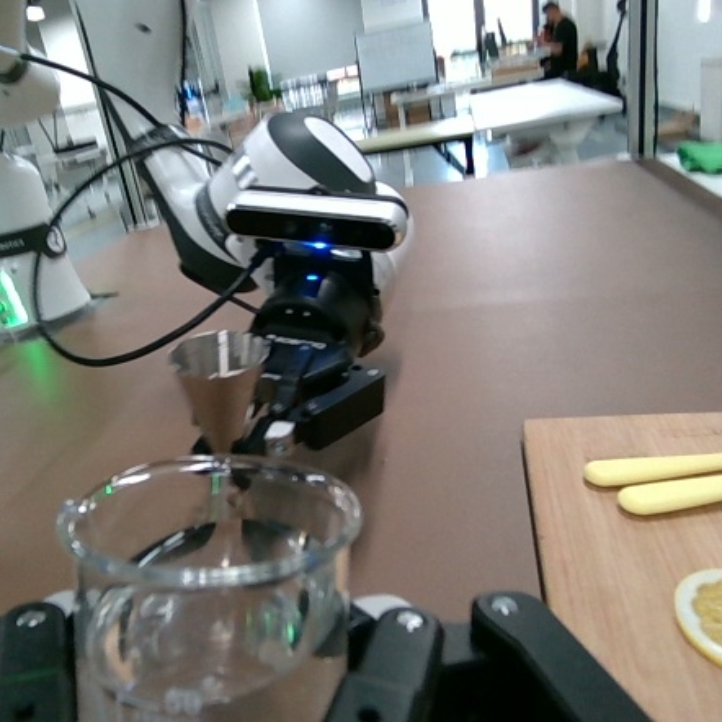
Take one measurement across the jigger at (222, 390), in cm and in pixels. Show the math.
True size ≈ 3.9 cm
Edges: (178, 377), (250, 399)
Apparent size = √((250 − 178)² + (399 − 377)²) = 75 px
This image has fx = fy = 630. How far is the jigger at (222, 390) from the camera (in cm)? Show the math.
Depth = focal length × true size ÷ apparent size = 630 × 3.9 ÷ 75 = 32.8 cm
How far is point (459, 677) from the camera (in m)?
0.099
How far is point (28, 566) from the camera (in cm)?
44.2
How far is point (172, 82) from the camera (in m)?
0.570
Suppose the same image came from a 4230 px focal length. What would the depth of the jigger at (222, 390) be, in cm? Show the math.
Depth = focal length × true size ÷ apparent size = 4230 × 3.9 ÷ 75 = 220.0 cm
